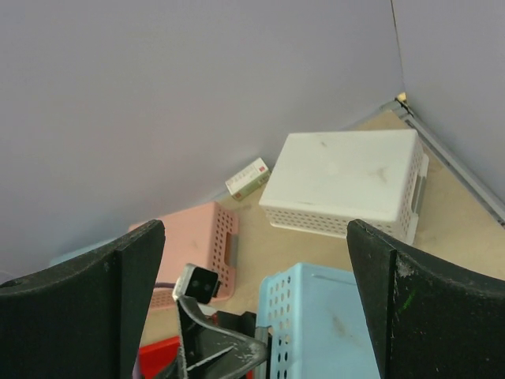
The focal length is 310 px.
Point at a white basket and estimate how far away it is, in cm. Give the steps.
Pixel: (332, 179)
Endpoints: (272, 173), (423, 187)
Apparent size = √((423 - 272)² + (187 - 173)²) = 152 px
Actual size ≈ 28.5 cm
Depth = focal length × actual size / apparent size = 310 × 28.5 / 152 = 58.1 cm
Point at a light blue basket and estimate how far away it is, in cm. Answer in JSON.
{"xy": [311, 308], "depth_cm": 29.1}
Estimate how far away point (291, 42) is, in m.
0.599
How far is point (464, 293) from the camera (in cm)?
6.3
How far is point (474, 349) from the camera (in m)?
0.062
